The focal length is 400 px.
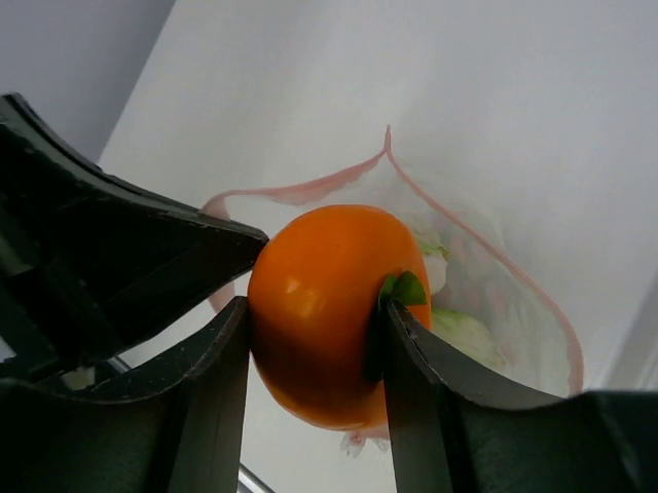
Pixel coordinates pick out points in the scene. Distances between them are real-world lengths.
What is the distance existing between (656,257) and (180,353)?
37.6 cm

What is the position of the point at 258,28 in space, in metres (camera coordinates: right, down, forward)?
(-0.099, -0.314, 0.565)

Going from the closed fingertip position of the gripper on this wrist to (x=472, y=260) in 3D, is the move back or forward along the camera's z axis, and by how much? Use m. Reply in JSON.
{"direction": "forward", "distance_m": 0.230}

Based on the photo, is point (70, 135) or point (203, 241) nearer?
point (203, 241)

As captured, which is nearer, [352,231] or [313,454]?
[352,231]

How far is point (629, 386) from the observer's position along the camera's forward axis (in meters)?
0.311

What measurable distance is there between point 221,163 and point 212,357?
0.484 m

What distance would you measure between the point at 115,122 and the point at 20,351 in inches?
27.66

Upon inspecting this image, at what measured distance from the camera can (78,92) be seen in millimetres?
661

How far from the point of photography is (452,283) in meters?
0.382

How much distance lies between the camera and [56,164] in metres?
0.132

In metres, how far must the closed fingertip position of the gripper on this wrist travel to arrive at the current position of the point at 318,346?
0.028

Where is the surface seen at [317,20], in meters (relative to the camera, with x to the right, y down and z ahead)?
(-0.015, -0.301, 0.523)

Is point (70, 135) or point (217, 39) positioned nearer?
point (217, 39)

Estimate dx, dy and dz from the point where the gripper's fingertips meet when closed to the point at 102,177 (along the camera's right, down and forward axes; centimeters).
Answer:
(-8.8, -5.0, 1.3)

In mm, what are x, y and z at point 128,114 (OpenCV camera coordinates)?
(-326, -220, 648)

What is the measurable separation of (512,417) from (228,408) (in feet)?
0.247

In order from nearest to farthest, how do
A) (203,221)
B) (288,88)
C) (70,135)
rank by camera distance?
(203,221) → (288,88) → (70,135)

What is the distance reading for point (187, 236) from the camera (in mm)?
172

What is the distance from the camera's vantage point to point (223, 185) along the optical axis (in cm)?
52.8

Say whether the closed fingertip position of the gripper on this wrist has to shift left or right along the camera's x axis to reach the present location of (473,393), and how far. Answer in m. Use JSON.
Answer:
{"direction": "right", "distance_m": 0.028}

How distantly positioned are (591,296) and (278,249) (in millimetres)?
311

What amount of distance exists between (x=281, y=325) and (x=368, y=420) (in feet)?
0.154

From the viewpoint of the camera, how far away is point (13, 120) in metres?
0.129

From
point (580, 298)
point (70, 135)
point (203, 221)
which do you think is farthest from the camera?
point (70, 135)

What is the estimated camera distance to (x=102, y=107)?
69.9cm

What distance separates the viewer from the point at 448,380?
0.076 metres
